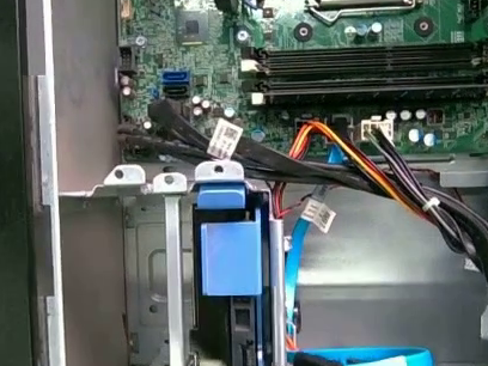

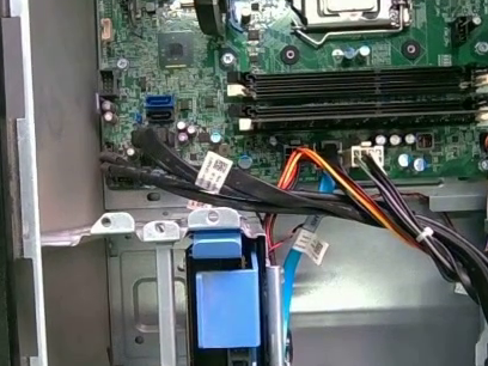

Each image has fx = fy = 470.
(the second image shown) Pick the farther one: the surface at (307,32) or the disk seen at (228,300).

The surface at (307,32) is the farther one.

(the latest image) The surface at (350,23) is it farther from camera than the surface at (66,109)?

yep

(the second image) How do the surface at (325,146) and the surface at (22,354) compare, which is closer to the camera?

The surface at (22,354), I think.

